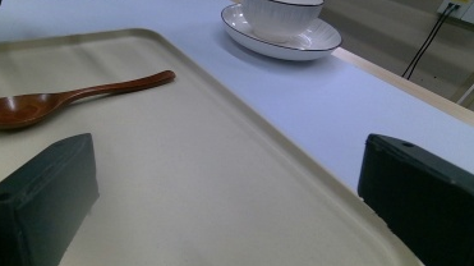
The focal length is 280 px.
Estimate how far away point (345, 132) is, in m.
0.28
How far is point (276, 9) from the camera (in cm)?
35.5
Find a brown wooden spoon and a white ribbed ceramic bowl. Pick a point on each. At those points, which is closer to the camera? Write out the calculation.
Brown wooden spoon: pixel (8, 113), depth ≈ 21.7 cm
White ribbed ceramic bowl: pixel (281, 7), depth ≈ 35.1 cm
Comparison: 21.7 < 35.1
Closer to the camera: brown wooden spoon
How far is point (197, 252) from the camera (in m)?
0.16
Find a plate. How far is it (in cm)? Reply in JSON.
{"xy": [303, 50], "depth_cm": 34.9}
